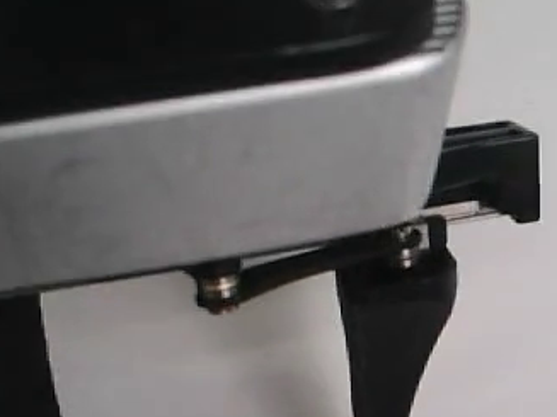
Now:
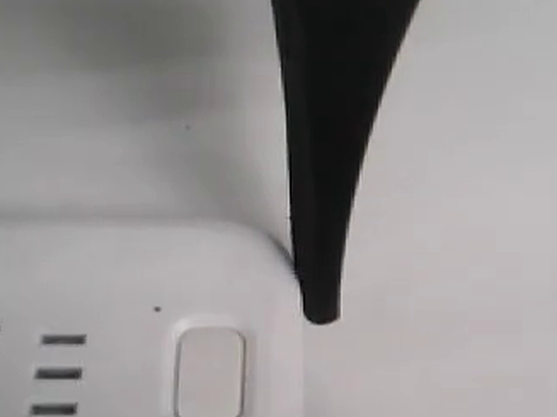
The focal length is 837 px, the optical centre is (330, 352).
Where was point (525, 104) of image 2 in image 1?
[528, 325]
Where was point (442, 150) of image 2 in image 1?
[465, 367]
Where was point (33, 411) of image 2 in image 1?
out of view
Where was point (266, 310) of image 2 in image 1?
out of view
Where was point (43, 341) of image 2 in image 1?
out of view
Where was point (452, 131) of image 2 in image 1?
[472, 351]
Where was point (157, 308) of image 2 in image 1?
out of view
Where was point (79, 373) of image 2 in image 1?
out of view
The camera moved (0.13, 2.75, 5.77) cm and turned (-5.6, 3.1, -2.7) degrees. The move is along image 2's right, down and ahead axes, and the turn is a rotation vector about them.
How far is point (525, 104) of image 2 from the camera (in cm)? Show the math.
In image 1: (528, 325)
Lens distortion: small
Corrected for the turn = (528, 325) rotated by (5.6, -3.1, 2.7) degrees = (485, 252)
Disparity in y = 252 - 104 = 148 px
Pixels from centre = 252 - 352 = -100 px
Depth = (focal length * move down - pixels from centre * move ahead) / disparity = (837 * 2.75 - (-100) * 5.77) / 148 = (2301.75 - (-577)) / 148 = 2878.75 / 148 = 19.5 cm
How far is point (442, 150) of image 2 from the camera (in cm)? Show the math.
In image 1: (465, 367)
Lens distortion: small
Corrected for the turn = (465, 367) rotated by (5.6, -3.1, 2.7) degrees = (420, 291)
Disparity in y = 291 - 150 = 141 px
Pixels from centre = 291 - 352 = -61 px
Depth = (focal length * move down - pixels from centre * move ahead) / disparity = (837 * 2.75 - (-61) * 5.77) / 141 = (2301.75 - (-351.97)) / 141 = 2653.72 / 141 = 18.8 cm
